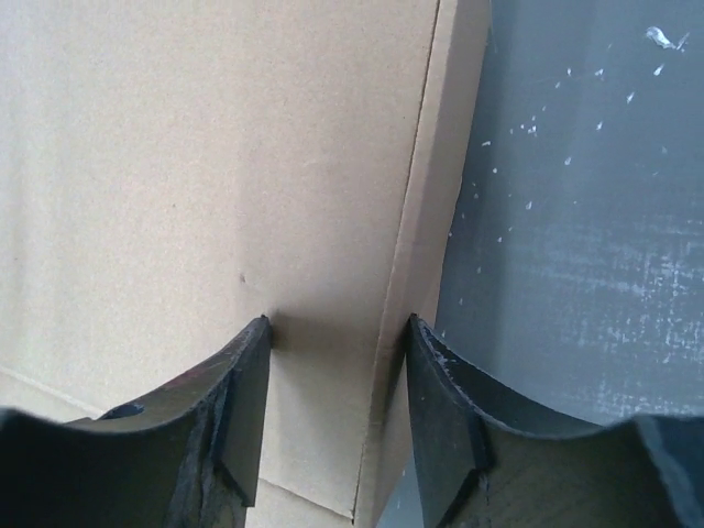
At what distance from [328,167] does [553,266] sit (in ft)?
0.31

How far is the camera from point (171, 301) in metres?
0.16

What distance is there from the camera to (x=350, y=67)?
128 mm

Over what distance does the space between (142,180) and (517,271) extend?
0.15 meters

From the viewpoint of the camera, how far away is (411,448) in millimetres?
190

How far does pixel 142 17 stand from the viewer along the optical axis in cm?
15.8

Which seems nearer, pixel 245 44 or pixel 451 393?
pixel 451 393

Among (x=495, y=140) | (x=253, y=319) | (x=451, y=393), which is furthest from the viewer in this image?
(x=495, y=140)

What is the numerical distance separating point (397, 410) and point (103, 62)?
0.570ft

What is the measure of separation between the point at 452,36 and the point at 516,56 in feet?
0.20

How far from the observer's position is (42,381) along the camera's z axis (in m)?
0.20

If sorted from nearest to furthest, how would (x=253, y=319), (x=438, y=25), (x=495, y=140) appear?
(x=438, y=25) → (x=253, y=319) → (x=495, y=140)

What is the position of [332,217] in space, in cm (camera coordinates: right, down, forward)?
(-0.6, -1.6, 13.5)

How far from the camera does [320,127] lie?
0.13 metres

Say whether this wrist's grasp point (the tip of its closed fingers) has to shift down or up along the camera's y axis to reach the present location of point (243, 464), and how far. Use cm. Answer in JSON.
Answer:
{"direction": "down", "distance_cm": 2.6}

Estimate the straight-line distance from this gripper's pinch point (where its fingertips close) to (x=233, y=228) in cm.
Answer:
5.0

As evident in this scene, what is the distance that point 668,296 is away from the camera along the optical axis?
151mm

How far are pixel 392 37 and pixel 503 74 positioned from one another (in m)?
0.07

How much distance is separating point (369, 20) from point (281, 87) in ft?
0.11

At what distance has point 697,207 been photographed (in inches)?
5.76

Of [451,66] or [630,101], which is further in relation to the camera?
[630,101]

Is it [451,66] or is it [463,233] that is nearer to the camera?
[451,66]

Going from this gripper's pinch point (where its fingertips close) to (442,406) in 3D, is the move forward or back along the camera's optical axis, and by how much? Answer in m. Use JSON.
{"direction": "back", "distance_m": 0.060}

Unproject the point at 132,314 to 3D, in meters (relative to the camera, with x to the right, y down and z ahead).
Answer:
(-0.088, 0.019, 0.171)

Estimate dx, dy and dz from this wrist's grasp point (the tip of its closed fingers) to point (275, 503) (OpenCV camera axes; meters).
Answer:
(-0.023, 0.063, 0.002)

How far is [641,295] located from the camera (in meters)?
0.15

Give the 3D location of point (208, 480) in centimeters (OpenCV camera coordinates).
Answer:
(-2.5, 3.7, 7.4)
